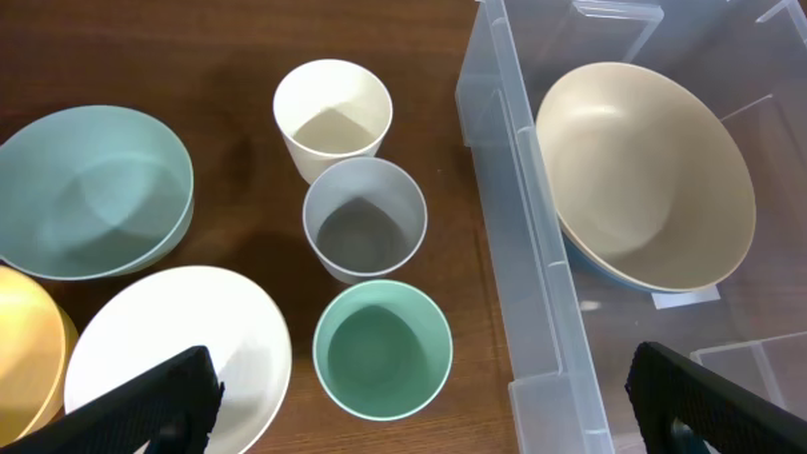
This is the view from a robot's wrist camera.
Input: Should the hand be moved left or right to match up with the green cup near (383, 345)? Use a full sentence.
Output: For alignment with the green cup near (383, 345), the direction of travel is left.
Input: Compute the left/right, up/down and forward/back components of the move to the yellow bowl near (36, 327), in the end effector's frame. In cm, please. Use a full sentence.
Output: In the end effector's own frame, reaching the yellow bowl near (36, 327) takes a move of 25.2 cm to the left, 11.4 cm down and 14.4 cm forward.
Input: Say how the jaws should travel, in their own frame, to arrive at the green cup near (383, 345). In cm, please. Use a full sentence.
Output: Using the gripper's own axes, the move from the fingertips to the green cup near (383, 345) is 3.3 cm to the left, 15.3 cm down and 17.2 cm forward.
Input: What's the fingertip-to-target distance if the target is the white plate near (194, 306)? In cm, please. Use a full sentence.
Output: The distance separating the white plate near (194, 306) from the fingertips is 24.8 cm.
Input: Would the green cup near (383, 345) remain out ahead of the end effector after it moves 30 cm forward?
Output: No
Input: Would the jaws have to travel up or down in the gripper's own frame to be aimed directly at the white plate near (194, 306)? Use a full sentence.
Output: In the gripper frame, the vertical direction toward the white plate near (194, 306) is down.
